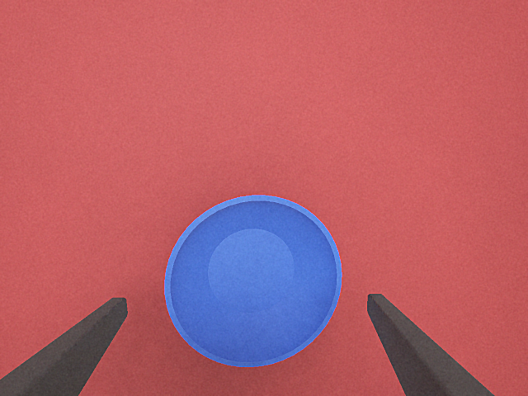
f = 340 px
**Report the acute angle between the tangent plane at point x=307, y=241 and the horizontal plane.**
42°

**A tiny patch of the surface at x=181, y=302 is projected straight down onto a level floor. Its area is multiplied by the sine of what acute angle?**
39°

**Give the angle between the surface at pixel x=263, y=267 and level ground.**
0°

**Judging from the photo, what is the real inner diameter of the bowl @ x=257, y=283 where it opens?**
8.8 cm

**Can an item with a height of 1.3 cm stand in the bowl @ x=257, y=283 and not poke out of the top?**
Yes

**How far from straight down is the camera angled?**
13°

